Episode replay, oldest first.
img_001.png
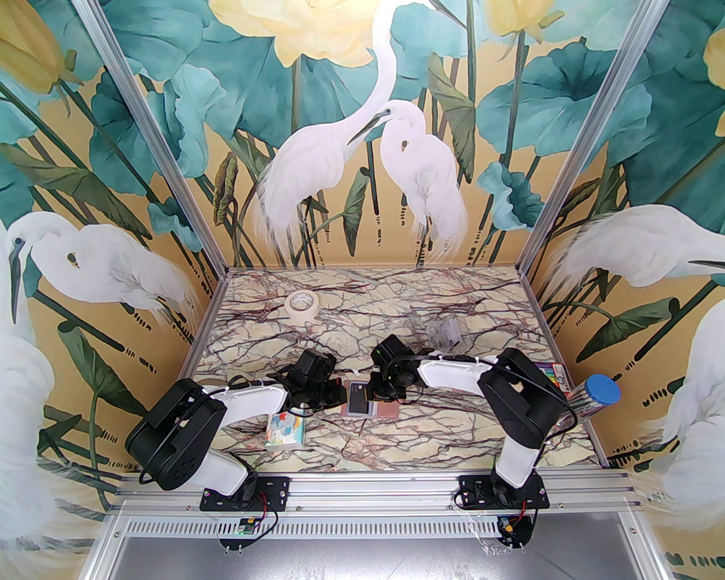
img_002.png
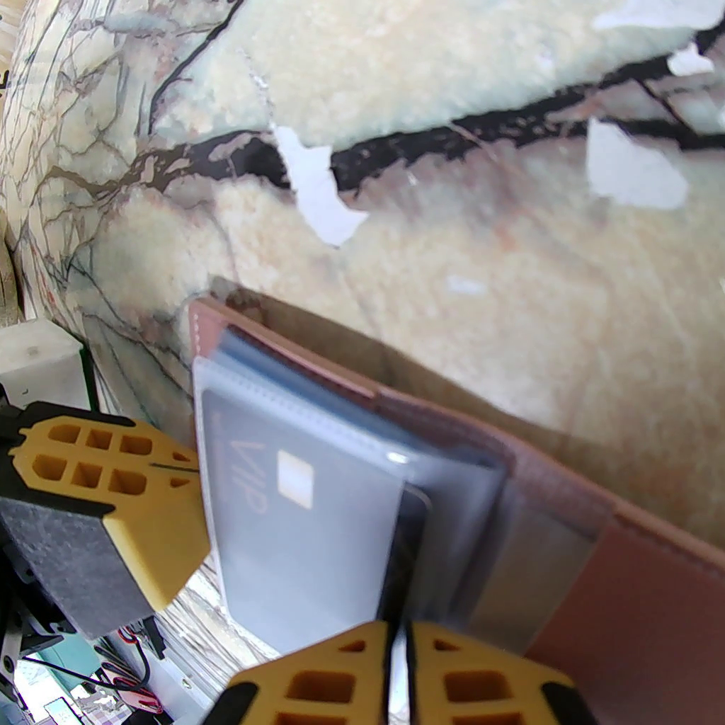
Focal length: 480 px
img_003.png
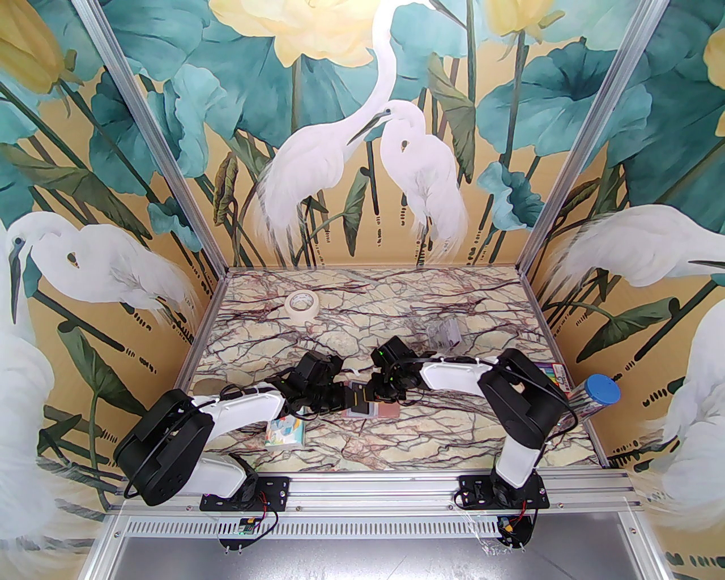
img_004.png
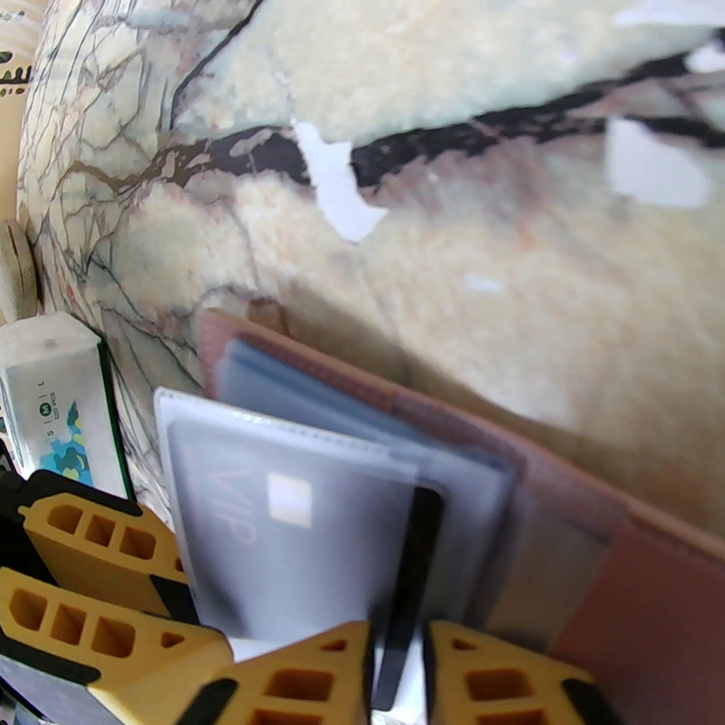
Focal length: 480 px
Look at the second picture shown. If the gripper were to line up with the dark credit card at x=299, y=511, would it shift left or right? Left
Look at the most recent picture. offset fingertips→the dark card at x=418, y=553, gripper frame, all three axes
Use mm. 0 millimeters right; 19 millimeters up; 2 millimeters back
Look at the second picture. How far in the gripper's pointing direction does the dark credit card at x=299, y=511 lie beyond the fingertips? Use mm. 10 millimeters
